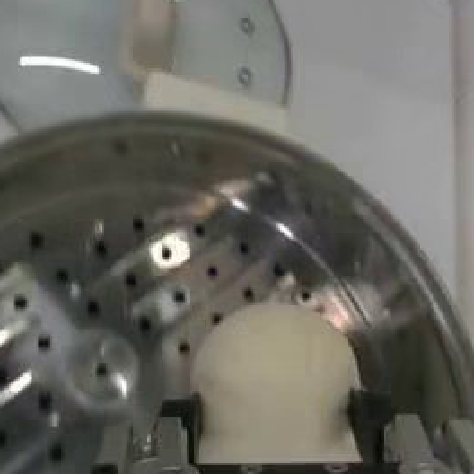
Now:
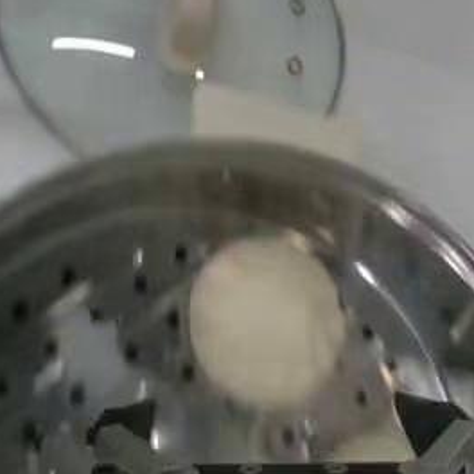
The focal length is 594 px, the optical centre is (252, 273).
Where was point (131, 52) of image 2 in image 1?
[96, 69]
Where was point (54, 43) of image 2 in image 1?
[23, 61]
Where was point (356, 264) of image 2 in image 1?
[298, 242]
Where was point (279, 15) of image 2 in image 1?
[230, 32]
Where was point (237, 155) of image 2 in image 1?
[183, 128]
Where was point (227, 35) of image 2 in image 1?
[183, 49]
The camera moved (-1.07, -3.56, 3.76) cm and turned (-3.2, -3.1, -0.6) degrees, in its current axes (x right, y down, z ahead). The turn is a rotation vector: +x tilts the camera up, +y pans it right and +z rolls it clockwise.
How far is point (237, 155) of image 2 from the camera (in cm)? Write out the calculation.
Same point in image 1: (183, 128)
Lens distortion: small
Corrected for the turn = (183, 128) rotated by (3.2, 3.1, 0.6) degrees = (216, 93)
Shift in y = 93 - 155 = -62 px
Pixels from centre = 93 - 273 = -180 px
Depth = (focal length * move down - pixels from centre * move ahead) / shift = (594 * (-3.56) - (-180) * 3.76) / (-62) = (-2114.64 - (-676.8)) / (-62) = -1437.84 / (-62) = 23.2 cm
